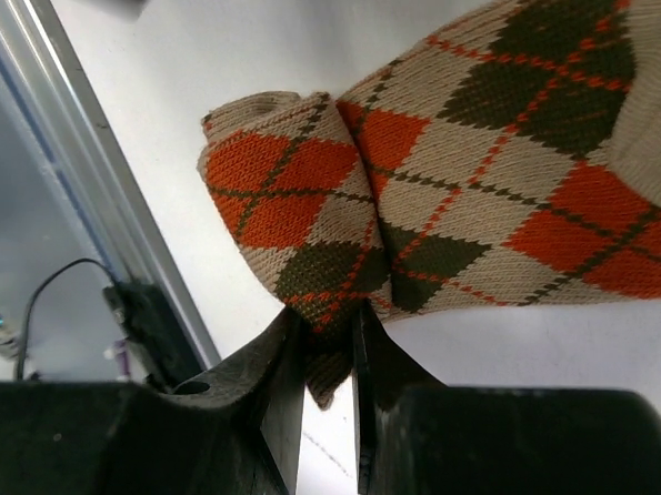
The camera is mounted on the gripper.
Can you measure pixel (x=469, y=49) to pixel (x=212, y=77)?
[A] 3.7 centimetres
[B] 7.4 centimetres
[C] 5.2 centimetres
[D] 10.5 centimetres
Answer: [D]
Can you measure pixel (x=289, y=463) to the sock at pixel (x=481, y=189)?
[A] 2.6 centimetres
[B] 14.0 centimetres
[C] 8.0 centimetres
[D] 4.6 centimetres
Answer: [C]
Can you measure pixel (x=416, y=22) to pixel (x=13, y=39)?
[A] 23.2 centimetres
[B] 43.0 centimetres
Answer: [A]
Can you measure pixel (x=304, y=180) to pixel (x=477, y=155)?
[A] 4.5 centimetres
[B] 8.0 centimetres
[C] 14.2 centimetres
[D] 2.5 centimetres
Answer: [A]
